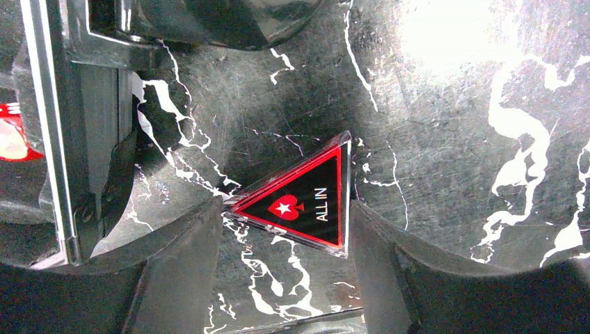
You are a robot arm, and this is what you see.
- Identify the one closer to the camera: the point at (220, 158) or the point at (131, 287).
[A] the point at (131, 287)
[B] the point at (220, 158)
- A
- Which has the lower depth value, the point at (296, 309) or the point at (527, 88)?
[A] the point at (527, 88)
[B] the point at (296, 309)
- A
- how about the point at (44, 172), is it farther than 20 cm from the camera
[A] Yes
[B] No
- B
- How far from the point at (131, 287) is the point at (296, 309)?
[A] 7.3 cm
[B] 15.4 cm
- B
- Where along the depth axis is the point at (358, 202), counting from the camera?
[A] 13.7 cm
[B] 25.7 cm
[C] 3.9 cm
[D] 7.3 cm
- A
- Report the depth value at the point at (152, 73).
[A] 25.4 cm
[B] 5.5 cm
[C] 11.8 cm
- C
- The point at (220, 158) is how far from the point at (358, 202)?
[A] 2.2 cm
[B] 3.9 cm
[C] 6.6 cm
[D] 1.3 cm
- C
- What is the direct line distance between the point at (527, 88) and the point at (152, 73)?
[A] 15.0 cm
[B] 31.3 cm
- A
